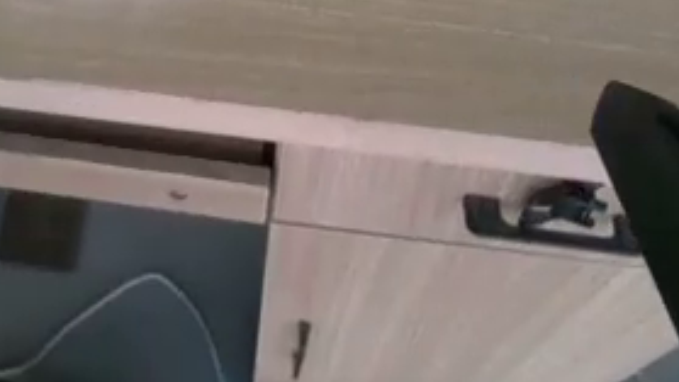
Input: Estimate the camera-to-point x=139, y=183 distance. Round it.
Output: 0.49 metres.
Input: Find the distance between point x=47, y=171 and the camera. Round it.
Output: 0.49 metres.
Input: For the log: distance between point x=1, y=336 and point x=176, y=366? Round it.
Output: 0.24 metres.
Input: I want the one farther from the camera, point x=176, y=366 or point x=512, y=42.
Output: Point x=176, y=366.
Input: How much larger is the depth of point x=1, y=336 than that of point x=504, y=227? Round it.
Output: 0.54 metres.
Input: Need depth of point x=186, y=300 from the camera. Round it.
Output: 1.08 metres.
